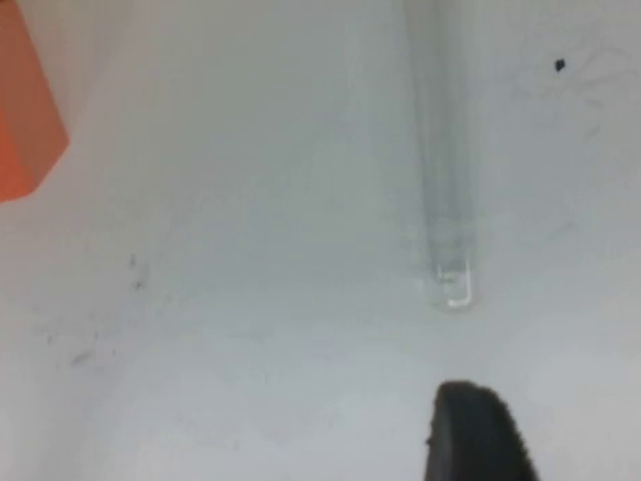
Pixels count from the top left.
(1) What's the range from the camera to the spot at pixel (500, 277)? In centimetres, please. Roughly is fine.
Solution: The camera is 22 cm from the spot at pixel (500, 277).
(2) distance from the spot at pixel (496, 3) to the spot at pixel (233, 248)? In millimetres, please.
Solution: ~91 mm
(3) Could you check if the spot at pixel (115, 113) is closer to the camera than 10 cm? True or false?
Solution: false
